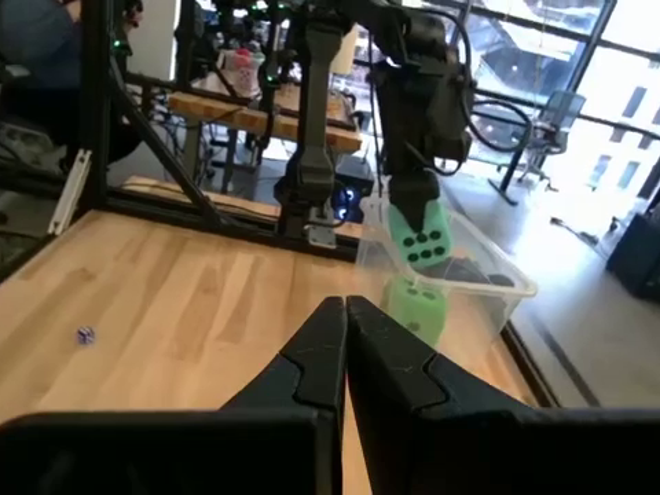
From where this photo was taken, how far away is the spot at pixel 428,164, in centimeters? 56.0 cm, roughly.
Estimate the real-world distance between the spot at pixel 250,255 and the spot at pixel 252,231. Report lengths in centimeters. ~5.6 cm
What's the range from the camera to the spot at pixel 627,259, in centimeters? Around 318.7 cm.
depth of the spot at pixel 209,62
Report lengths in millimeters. Depth: 1896 mm.
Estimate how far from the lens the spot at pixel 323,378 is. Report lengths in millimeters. Estimated at 66 mm.
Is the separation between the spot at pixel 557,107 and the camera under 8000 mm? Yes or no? Yes.
